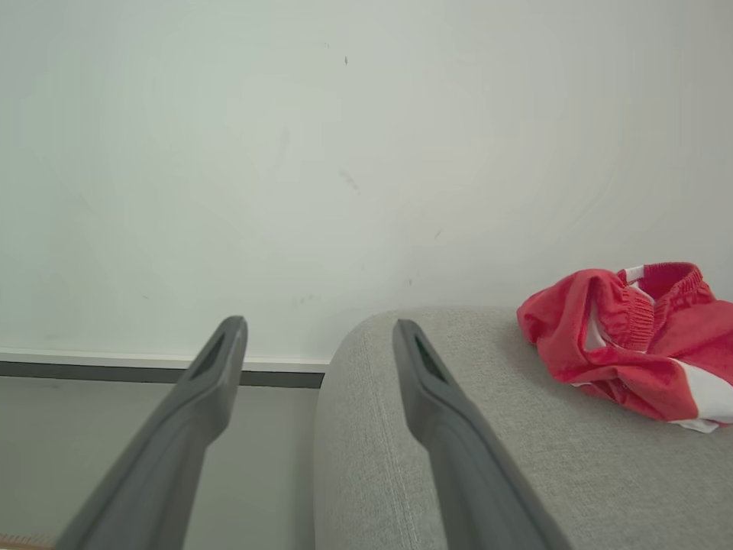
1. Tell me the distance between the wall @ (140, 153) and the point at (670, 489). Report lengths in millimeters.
About 686 mm.
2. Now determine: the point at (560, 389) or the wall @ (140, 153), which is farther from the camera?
I'd go with the wall @ (140, 153).
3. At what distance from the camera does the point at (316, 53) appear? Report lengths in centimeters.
Looks like 52.5 cm.
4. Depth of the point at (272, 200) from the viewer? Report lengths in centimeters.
The camera is 59.8 cm from the point at (272, 200).
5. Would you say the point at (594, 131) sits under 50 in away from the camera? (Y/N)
Y
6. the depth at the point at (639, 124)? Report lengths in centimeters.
About 62.0 cm from the camera.
